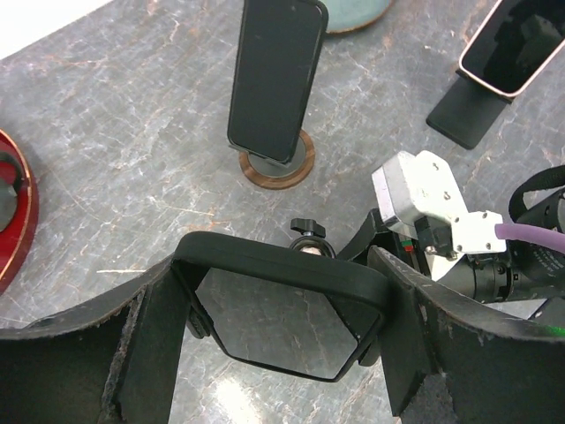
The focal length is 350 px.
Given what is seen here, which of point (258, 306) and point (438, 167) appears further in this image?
point (438, 167)

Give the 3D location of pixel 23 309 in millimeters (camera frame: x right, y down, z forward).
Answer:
(-288, 105, 374)

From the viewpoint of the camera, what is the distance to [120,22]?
0.52 metres

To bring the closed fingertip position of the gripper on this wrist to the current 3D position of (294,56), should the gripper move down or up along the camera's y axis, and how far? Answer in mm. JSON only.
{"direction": "up", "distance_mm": 156}

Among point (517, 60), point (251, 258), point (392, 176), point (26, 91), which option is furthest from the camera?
point (26, 91)

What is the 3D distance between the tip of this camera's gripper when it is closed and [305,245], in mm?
64

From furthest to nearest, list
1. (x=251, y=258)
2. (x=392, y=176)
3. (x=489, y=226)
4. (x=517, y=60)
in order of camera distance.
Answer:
1. (x=517, y=60)
2. (x=392, y=176)
3. (x=489, y=226)
4. (x=251, y=258)

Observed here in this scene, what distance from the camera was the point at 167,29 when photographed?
50.9cm

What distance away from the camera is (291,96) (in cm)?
31.9

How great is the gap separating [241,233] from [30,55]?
16.55 inches

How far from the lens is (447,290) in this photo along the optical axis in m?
0.10

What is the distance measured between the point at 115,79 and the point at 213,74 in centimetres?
13.8

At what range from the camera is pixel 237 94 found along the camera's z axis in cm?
33.6

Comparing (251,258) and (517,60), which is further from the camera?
(517,60)

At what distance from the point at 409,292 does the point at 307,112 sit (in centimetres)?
38.7

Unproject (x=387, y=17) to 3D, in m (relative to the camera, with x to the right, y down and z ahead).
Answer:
(0.149, -0.290, 0.507)

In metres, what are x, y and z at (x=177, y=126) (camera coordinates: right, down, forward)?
(-0.143, -0.113, 0.449)

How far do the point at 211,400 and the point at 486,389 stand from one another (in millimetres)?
336

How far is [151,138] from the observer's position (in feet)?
1.46

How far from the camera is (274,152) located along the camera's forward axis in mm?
354

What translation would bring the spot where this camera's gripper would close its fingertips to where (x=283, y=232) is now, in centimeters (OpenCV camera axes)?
(-0.3, 0.4, 24.8)

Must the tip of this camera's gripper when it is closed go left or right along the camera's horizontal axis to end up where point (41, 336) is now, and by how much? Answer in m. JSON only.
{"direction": "left", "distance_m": 0.041}

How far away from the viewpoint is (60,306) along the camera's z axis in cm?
37.4

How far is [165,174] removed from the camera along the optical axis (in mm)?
426

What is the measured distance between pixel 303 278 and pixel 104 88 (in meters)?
0.48

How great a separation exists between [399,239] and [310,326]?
0.379 feet

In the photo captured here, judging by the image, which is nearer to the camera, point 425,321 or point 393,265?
point 425,321
